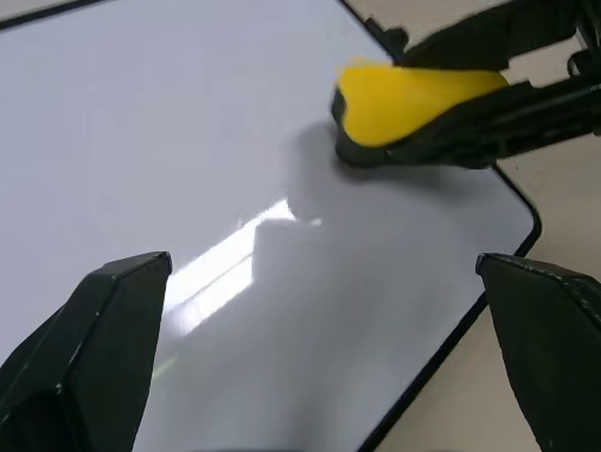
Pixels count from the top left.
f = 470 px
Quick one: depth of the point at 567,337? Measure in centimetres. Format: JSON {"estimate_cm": 7.3}
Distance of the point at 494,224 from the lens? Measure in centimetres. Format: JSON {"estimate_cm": 21.2}
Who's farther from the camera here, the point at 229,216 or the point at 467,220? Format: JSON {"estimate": "point at 467,220"}
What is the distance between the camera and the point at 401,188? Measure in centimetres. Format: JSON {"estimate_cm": 20.3}
